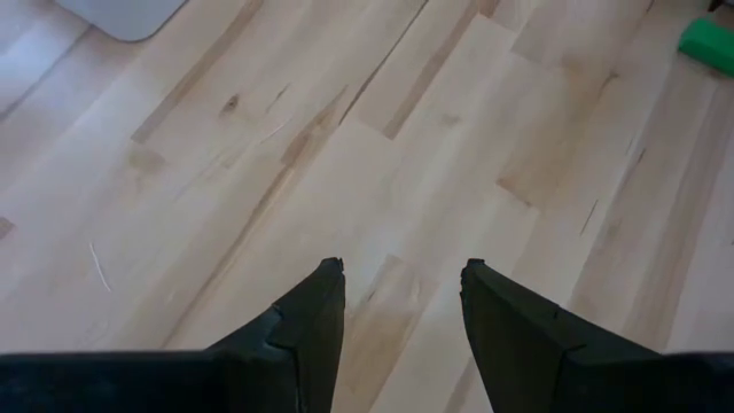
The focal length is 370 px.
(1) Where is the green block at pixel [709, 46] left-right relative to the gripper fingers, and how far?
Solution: 0.293 metres right or so.
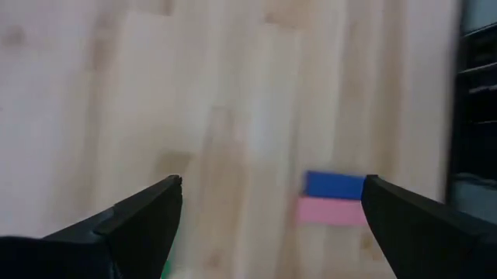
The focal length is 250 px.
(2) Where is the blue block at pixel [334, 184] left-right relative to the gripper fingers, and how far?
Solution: 0.074 metres right or so.
